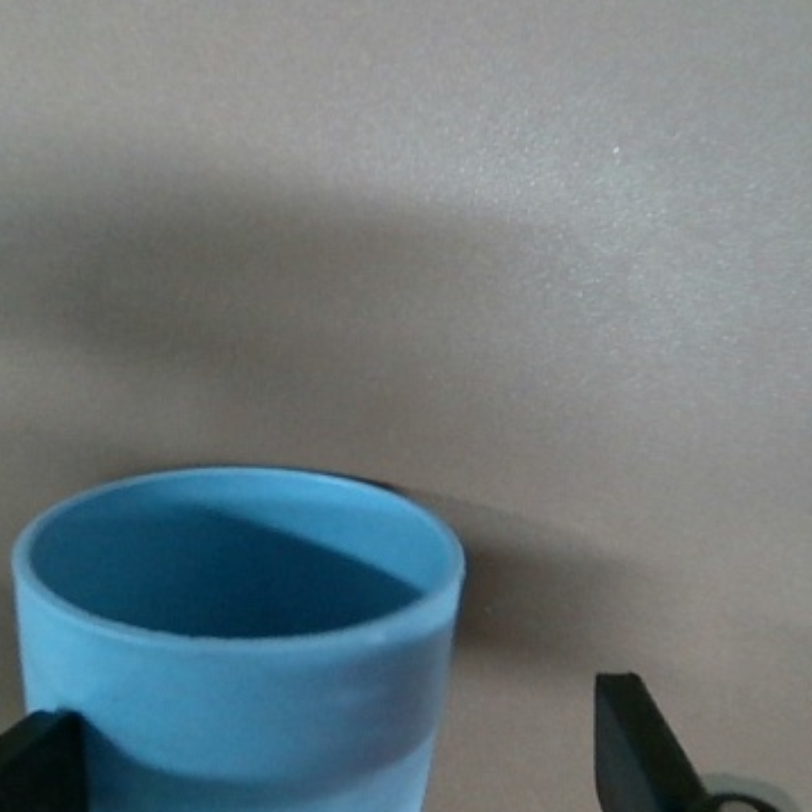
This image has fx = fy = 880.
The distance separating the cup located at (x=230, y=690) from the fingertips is 0.036 metres.
